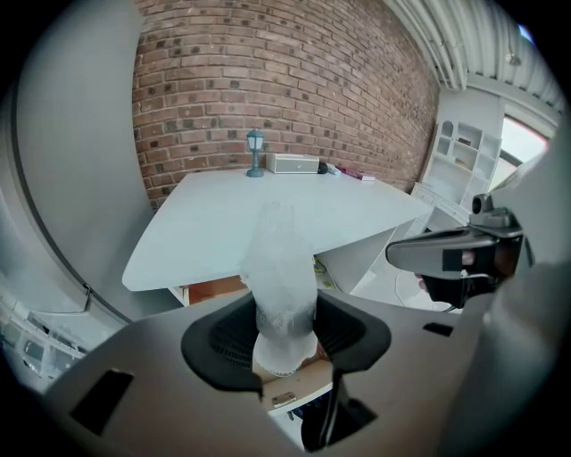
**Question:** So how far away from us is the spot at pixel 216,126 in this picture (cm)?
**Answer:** Around 48.1 cm.

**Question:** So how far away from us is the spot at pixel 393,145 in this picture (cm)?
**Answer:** Around 101.5 cm.

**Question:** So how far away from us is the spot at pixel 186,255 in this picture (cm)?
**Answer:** Around 17.6 cm.

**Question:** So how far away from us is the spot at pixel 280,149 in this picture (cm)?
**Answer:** Around 66.9 cm.

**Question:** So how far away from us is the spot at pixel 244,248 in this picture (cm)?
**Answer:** Around 20.5 cm.

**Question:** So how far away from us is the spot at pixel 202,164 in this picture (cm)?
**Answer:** Around 54.9 cm.

